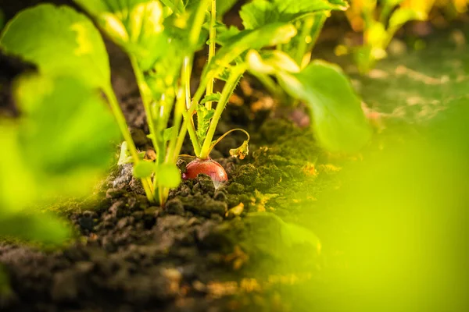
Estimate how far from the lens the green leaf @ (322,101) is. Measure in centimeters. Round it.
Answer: 33
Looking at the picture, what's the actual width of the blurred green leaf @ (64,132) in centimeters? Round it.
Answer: 5
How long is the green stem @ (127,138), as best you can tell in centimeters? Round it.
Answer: 6
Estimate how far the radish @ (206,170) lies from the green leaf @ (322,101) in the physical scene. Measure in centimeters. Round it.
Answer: 10
